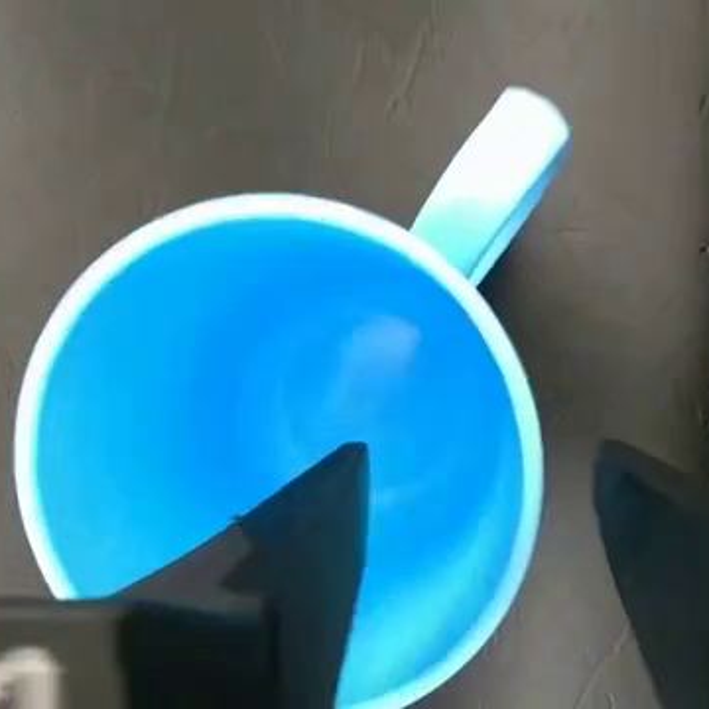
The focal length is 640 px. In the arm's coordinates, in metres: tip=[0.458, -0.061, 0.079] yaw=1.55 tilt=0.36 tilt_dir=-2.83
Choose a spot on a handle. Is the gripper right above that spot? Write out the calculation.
Handle: at (505, 166)
Where the gripper would land: (486, 418)
Offset right in the picture ≈ 0.005 m
Offset up in the picture ≈ 0.051 m
Picture right, in the arm's axes = (cos(yaw), sin(yaw)) = (cos(1.55), sin(1.55)) = (0.021, 1.000)
Picture up, in the arm's axes = (-sin(yaw), cos(yaw)) = (-1.000, 0.021)
Move = offset right × picture right + offset up × picture up = 0.005 × (0.021, 1.000) + 0.051 × (-1.000, 0.021) = (-0.051, 0.006) m
Target = tip + move = (0.458, -0.061) + (-0.051, 0.006) = (0.407, -0.055) m
Distance to move = √((-0.051)² + 0.006²) = 0.051 m
Lined up (within 0.02 m)? 0.051 ≥ 0.02, so no
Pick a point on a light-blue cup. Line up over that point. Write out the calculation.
Light-blue cup: at (278, 331)
Where the gripper would land: (486, 418)
Offset right in the picture ≈ -0.055 m
Offset up in the picture ≈ 0.024 m
Picture right, in the arm's axes = (cos(yaw), sin(yaw)) = (cos(1.55), sin(1.55)) = (0.021, 1.000)
Picture up, in the arm's axes = (-sin(yaw), cos(yaw)) = (-1.000, 0.021)
Move = offset right × picture right + offset up × picture up = -0.055 × (0.021, 1.000) + 0.024 × (-1.000, 0.021) = (-0.025, -0.054) m
Target = tip + move = (0.458, -0.061) + (-0.025, -0.054) = (0.433, -0.115) m
Distance to move = √((-0.025)² + (-0.054)²) = 0.060 m
Lined up already (within 0.02 m)? 0.060 ≥ 0.02, so no
